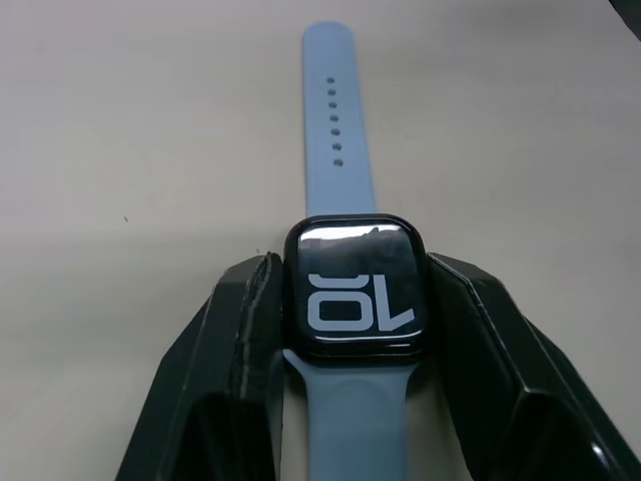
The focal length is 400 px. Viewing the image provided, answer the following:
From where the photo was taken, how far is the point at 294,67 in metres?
0.15

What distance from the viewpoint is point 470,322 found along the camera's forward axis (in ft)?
0.23

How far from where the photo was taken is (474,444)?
6.8 cm

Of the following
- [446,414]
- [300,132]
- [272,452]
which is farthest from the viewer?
[300,132]

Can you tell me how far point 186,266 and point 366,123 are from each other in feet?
0.25

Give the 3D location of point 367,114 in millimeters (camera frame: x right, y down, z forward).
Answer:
(17, -44, 138)

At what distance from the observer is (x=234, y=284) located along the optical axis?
0.08 m

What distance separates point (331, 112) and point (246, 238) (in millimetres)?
56

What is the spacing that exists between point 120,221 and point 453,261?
0.294ft

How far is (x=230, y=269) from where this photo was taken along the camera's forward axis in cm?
8.8

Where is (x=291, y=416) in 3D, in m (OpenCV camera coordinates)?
(-0.006, 0.038, 0.086)

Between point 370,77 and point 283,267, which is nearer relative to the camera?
point 283,267

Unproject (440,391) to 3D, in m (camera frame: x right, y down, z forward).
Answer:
(0.028, 0.035, 0.092)

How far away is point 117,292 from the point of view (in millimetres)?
100

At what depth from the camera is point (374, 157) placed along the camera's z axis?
0.13m

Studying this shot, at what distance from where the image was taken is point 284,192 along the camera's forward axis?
119 millimetres

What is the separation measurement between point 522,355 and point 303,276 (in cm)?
4.7

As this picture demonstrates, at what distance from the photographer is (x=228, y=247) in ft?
0.36

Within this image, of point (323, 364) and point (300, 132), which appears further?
point (300, 132)

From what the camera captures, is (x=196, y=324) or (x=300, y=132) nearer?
(x=196, y=324)

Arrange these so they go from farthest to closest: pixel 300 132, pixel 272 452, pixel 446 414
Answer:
pixel 300 132 → pixel 446 414 → pixel 272 452

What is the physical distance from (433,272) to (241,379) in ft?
0.17

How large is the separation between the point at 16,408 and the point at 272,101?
11.3cm
